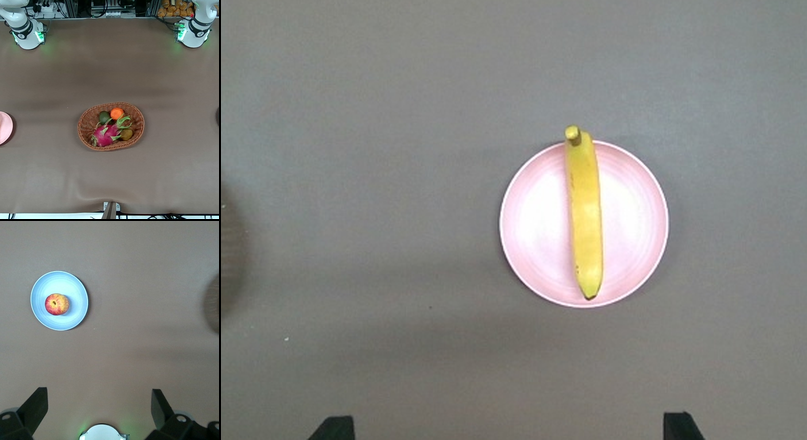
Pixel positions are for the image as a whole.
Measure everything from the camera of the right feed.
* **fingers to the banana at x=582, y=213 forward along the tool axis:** 0.42 m
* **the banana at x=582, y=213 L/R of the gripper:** right
